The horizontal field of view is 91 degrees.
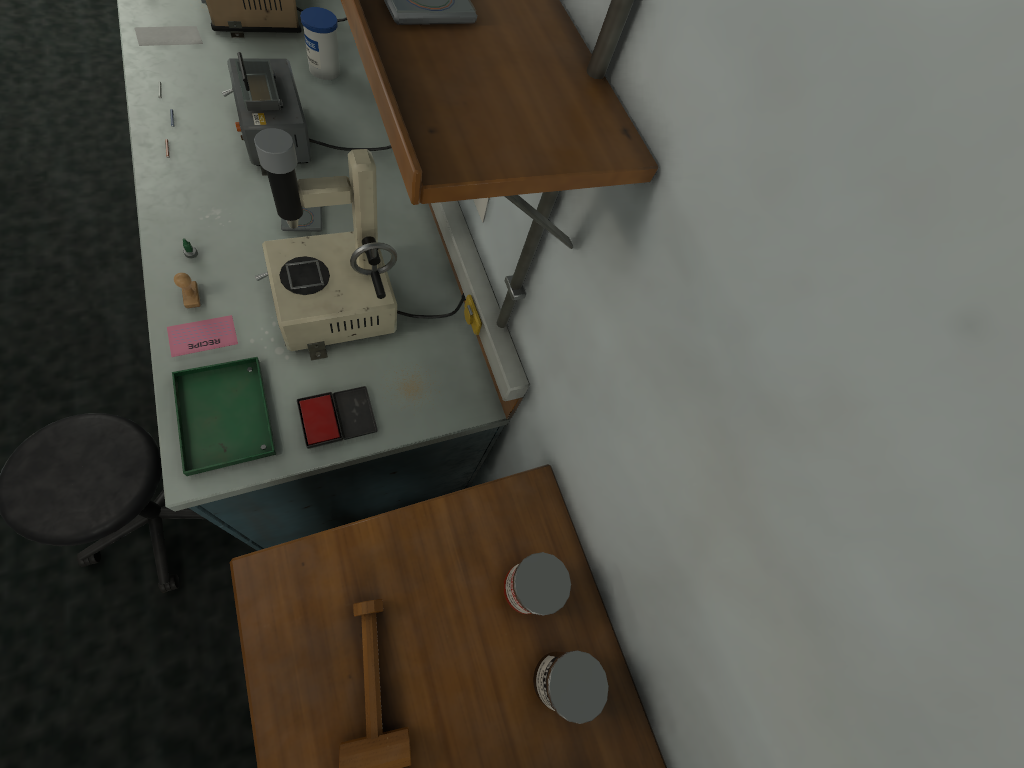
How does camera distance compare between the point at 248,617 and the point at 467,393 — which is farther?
the point at 467,393

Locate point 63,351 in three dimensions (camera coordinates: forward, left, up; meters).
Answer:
(1.872, 1.669, 0.121)

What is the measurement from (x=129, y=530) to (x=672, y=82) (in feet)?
6.261

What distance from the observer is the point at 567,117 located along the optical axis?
1.750 ft

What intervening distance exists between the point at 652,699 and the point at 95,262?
8.190ft

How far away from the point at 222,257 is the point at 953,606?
1.365 meters

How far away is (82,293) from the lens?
1.981 metres

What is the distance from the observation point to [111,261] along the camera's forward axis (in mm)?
2065

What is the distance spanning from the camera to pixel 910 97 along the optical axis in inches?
12.40

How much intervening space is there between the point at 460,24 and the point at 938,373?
1.870 feet

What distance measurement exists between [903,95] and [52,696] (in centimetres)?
222.6

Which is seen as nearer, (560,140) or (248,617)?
(560,140)

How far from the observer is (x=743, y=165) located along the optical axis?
43.9cm

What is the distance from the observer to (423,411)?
112.3 cm

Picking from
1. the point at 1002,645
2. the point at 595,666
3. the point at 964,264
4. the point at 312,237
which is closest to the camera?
the point at 964,264

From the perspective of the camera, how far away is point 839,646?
455 mm

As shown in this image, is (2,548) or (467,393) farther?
(2,548)

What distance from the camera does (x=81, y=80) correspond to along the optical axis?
242.8cm

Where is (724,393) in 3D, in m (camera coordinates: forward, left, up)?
(0.519, -0.219, -0.010)

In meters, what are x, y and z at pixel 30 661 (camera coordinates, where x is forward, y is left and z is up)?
(1.477, 1.414, -0.815)

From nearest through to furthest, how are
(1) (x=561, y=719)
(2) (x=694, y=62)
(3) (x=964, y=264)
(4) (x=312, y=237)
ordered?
1. (3) (x=964, y=264)
2. (2) (x=694, y=62)
3. (1) (x=561, y=719)
4. (4) (x=312, y=237)

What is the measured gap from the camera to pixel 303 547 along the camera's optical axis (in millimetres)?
834

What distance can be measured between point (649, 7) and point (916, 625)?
0.596 metres
